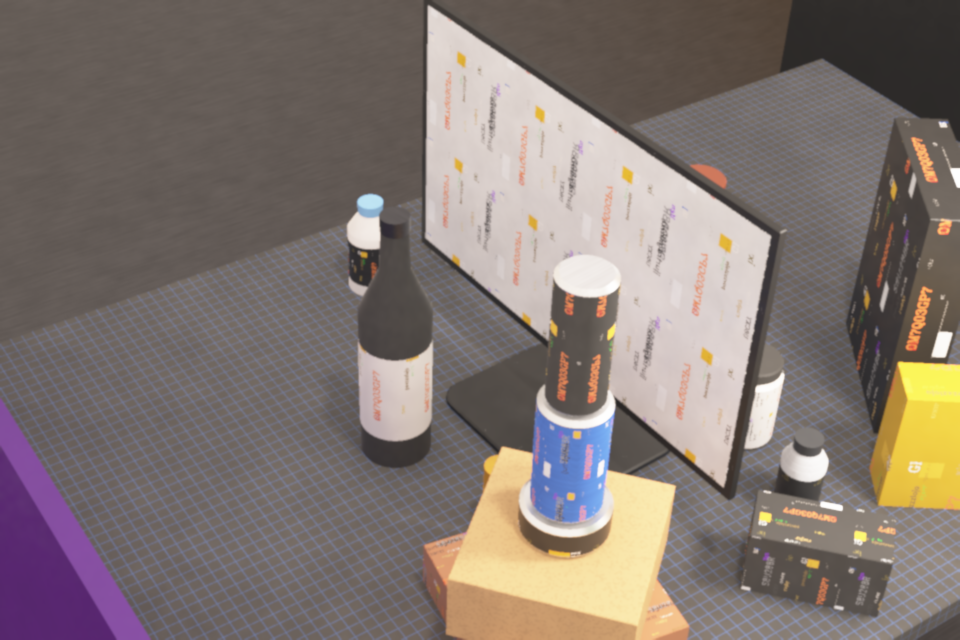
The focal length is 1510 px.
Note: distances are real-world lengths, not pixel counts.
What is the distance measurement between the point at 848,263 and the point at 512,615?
0.809m

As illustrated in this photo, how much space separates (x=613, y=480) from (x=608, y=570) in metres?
0.113

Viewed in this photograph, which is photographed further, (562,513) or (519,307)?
(519,307)

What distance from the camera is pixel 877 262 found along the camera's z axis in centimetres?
168.4

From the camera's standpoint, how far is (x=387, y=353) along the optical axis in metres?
1.505

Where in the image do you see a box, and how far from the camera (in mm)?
[551,586], 1315 mm

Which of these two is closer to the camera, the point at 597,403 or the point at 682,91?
the point at 597,403

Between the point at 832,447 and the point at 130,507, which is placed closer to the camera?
the point at 130,507

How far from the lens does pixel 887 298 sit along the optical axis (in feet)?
5.366

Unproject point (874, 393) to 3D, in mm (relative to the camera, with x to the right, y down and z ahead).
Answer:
(437, 81, 1673)

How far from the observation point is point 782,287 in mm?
1873

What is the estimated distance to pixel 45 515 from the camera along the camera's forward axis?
1153 millimetres

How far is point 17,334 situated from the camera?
2796 mm

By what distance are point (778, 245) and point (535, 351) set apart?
530 mm

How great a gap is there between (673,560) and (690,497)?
0.093 meters

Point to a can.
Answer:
(581, 335)

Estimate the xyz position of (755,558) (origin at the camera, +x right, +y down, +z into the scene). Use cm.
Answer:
(26.6, 23.0, 145.8)

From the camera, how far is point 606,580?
52.08 inches

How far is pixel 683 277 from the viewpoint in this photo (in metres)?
1.380
